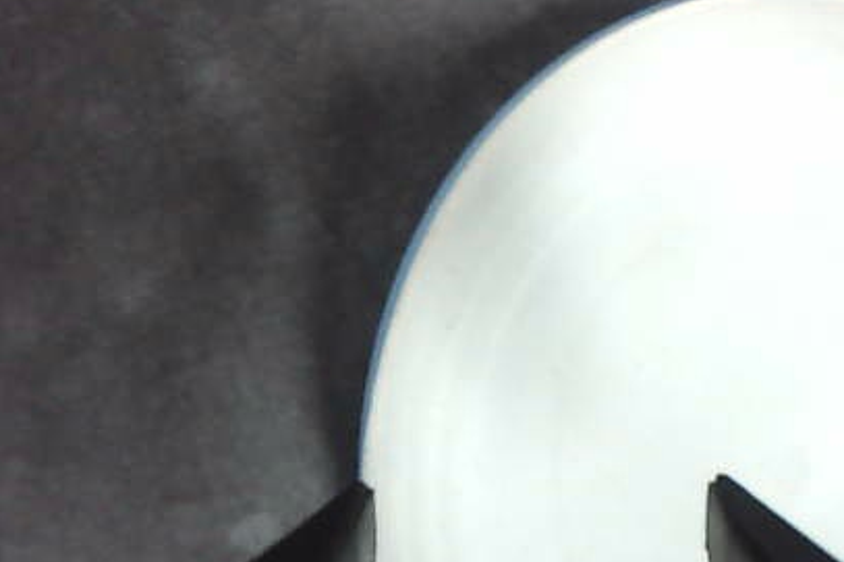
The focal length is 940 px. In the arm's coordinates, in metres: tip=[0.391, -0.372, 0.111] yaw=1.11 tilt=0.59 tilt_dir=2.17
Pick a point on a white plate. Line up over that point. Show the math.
White plate: pixel (784, 243)
Spot straight below the gripper: (444, 478)
Offset right in the picture ≈ 0.083 m
Offset up in the picture ≈ 0.053 m
Picture right, in the arm's axes = (cos(yaw), sin(yaw)) = (cos(1.11), sin(1.11)) = (0.445, 0.896)
Picture up, in the arm's axes = (-sin(yaw), cos(yaw)) = (-0.896, 0.445)
Move = offset right × picture right + offset up × picture up = 0.083 × (0.445, 0.896) + 0.053 × (-0.896, 0.445) = (-0.011, 0.098) m
Goal = tip + move = (0.391, -0.372) + (-0.011, 0.098) = (0.380, -0.274) m
Length of the move = √((-0.011)² + 0.098²) = 0.099 m
Lined up before moving (within 0.02 m)? 0.099 ≥ 0.02, so no
